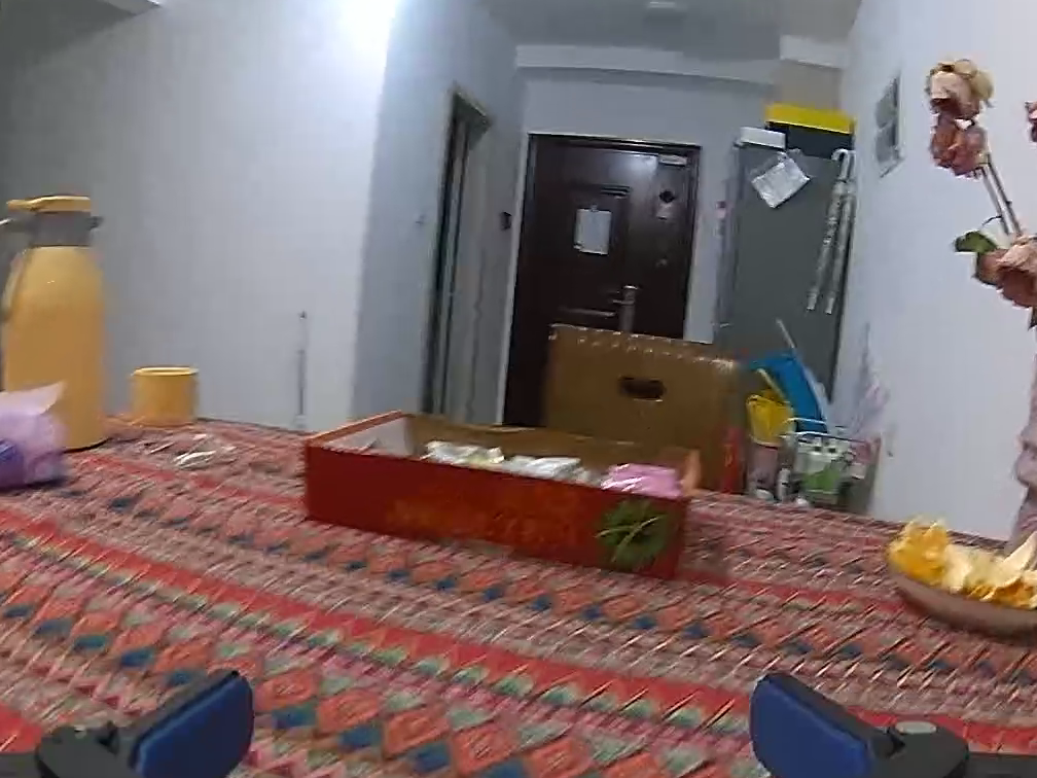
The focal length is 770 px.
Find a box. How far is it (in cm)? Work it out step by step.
Location: (367, 472)
Opposite edges: (306, 455), (686, 515)
Size in pixels = sqrt((686 - 306)^2 + (515 - 455)^2) = 385 px
Real size: about 32.0 cm
Depth = focal length * real size / size in pixels = 770 * 32.0 / 385 = 64.0 cm
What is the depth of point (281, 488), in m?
0.75
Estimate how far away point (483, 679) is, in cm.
41.3
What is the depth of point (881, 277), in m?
2.29
